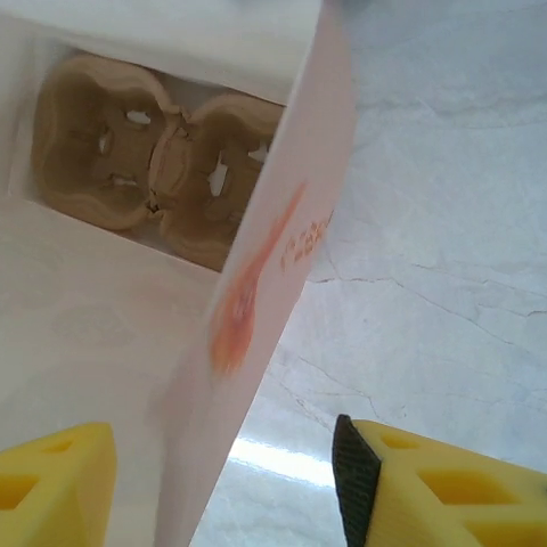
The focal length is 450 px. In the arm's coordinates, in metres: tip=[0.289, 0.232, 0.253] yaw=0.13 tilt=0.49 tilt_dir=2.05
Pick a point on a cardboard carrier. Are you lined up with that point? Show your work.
Cardboard carrier: pixel (100, 182)
Spot straight below the gripper: (282, 322)
Offset right in the image: about -0.126 m
Offset up in the image: about 0.102 m
Image right, in the arm's axes = (cos(yaw), sin(yaw)) = (cos(0.13), sin(0.13)) = (0.992, 0.130)
Image up, in the arm's axes = (-sin(yaw), cos(yaw)) = (-0.130, 0.992)
Move = offset right * image right + offset up * image up = -0.126 * (0.992, 0.130) + 0.102 * (-0.130, 0.992) = (-0.138, 0.085) m
Goal = tip + move = (0.289, 0.232) + (-0.138, 0.085) = (0.151, 0.317) m
Distance to move = sqrt((-0.138)^2 + 0.085^2) = 0.162 m
Lined up (within 0.02 m)? 0.162 >= 0.02, so no
